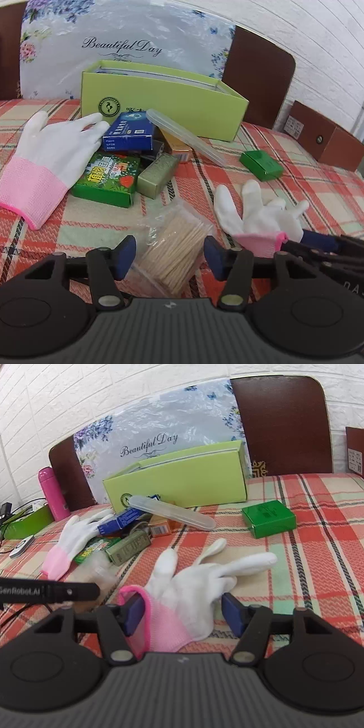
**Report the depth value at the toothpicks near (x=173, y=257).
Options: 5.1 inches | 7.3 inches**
5.1 inches

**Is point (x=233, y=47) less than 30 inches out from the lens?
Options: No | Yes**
Yes

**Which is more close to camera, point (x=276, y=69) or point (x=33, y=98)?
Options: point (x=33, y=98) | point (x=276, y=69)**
point (x=33, y=98)

